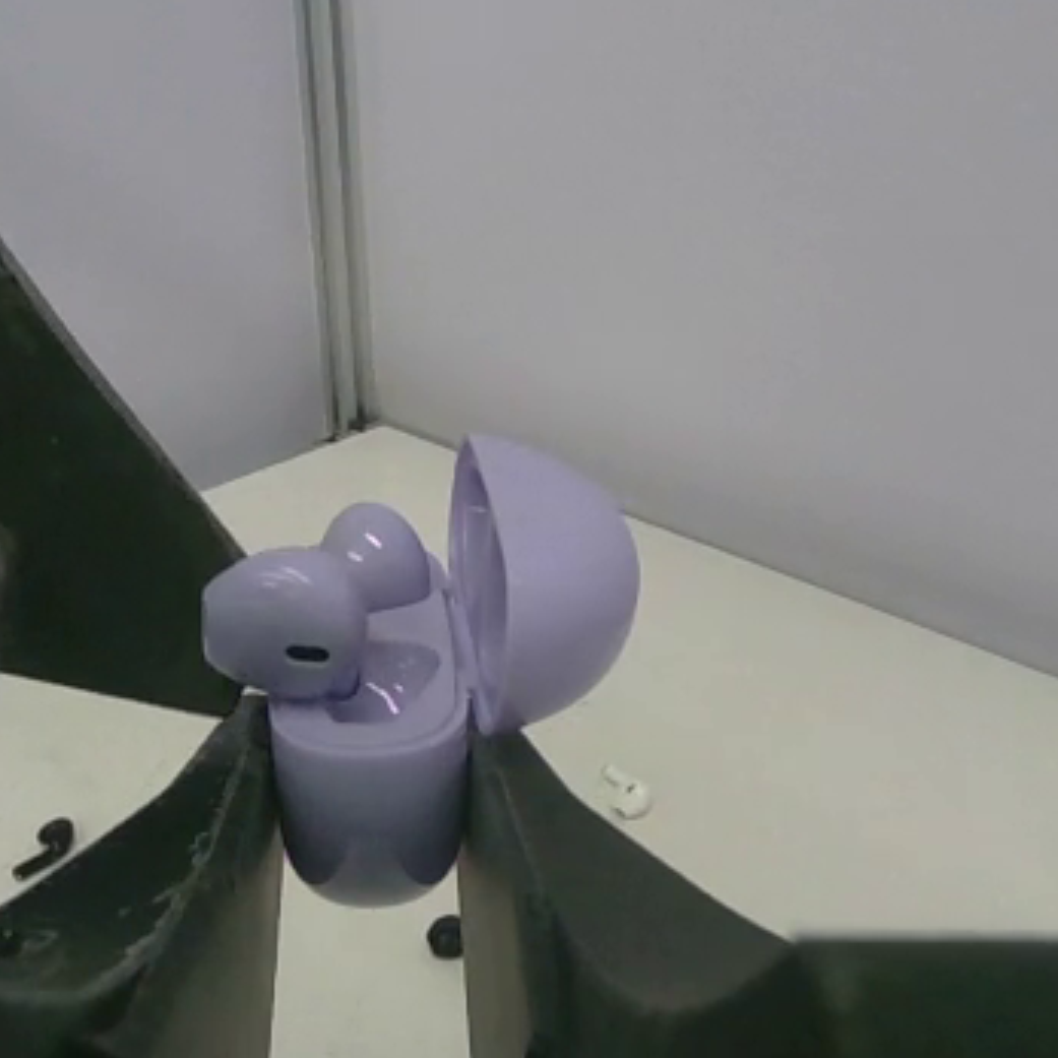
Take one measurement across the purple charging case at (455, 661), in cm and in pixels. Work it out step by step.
Actual size ≈ 4.0 cm
Endpoints: (277, 757), (634, 566)
Size in pixels = √((634 - 277)² + (757 - 566)²) = 405 px
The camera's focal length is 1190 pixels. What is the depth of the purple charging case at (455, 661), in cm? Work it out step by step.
Distance = focal length × actual size / size in pixels = 1190 × 4.0 / 405 = 11.8 cm
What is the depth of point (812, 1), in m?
0.579
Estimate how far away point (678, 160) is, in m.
0.666
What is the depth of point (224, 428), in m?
0.914
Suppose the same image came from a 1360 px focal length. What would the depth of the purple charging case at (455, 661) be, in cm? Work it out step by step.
Distance = focal length × actual size / size in pixels = 1360 × 4.0 / 405 = 13.4 cm
